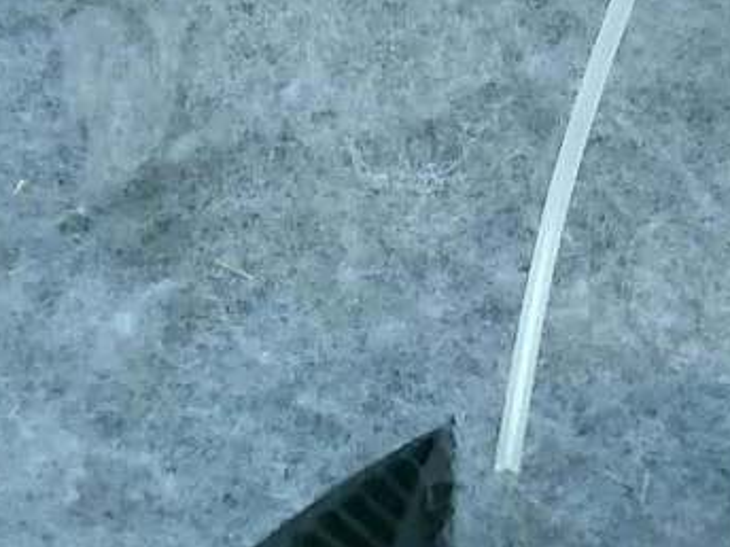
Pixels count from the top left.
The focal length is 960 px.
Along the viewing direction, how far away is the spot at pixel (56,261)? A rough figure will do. about 18 cm
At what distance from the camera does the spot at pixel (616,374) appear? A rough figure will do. about 16 cm
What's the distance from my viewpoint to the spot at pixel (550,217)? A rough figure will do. about 16 cm
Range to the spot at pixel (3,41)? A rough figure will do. about 19 cm
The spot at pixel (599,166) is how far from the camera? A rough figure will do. about 16 cm
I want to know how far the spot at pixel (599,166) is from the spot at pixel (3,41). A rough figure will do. about 11 cm
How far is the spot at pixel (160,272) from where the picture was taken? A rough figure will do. about 18 cm
